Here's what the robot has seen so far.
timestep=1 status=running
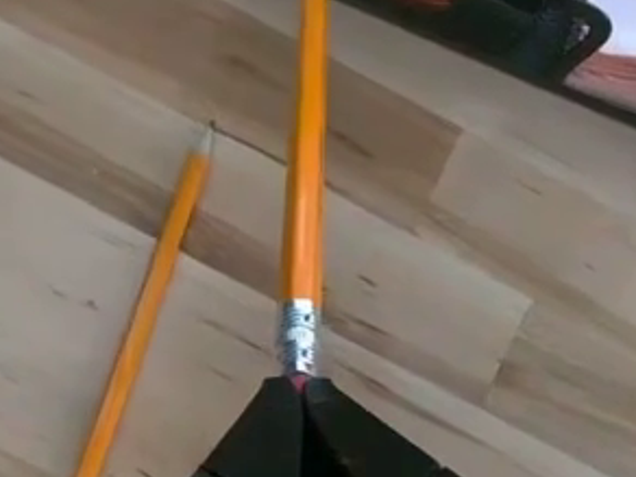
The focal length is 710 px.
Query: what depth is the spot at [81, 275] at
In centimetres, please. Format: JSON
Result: {"result_cm": 23.3}
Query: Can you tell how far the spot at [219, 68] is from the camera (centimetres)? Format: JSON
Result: {"result_cm": 25.4}
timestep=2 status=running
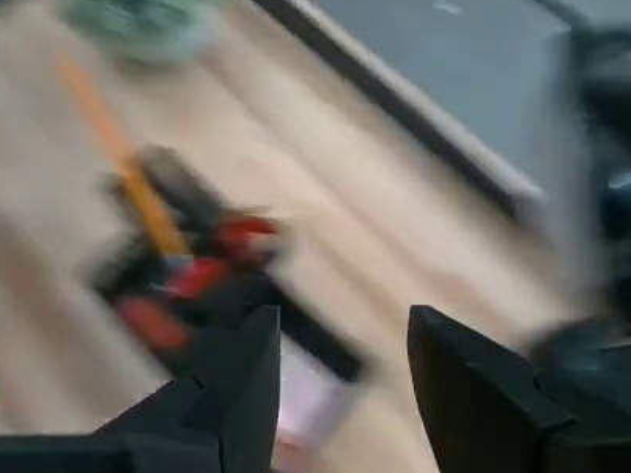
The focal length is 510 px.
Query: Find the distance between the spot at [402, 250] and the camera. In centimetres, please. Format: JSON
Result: {"result_cm": 43.2}
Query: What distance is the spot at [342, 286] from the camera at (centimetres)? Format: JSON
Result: {"result_cm": 41.6}
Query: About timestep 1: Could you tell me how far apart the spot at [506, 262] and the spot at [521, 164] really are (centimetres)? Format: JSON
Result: {"result_cm": 3.7}
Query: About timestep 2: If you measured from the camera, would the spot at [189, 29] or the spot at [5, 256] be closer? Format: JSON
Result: {"result": "spot at [5, 256]"}
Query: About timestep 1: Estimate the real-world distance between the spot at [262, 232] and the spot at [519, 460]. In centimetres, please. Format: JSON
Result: {"result_cm": 12.1}
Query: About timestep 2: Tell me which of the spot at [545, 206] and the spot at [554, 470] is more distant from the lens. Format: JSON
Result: {"result": "spot at [545, 206]"}
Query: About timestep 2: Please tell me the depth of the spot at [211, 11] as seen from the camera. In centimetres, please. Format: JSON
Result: {"result_cm": 51.5}
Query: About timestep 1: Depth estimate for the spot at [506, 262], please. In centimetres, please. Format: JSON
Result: {"result_cm": 26.3}
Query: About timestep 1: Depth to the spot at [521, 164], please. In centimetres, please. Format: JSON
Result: {"result_cm": 27.0}
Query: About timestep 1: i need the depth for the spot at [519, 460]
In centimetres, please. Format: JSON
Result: {"result_cm": 25.3}
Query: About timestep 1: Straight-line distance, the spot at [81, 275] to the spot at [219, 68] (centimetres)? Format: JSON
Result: {"result_cm": 8.8}
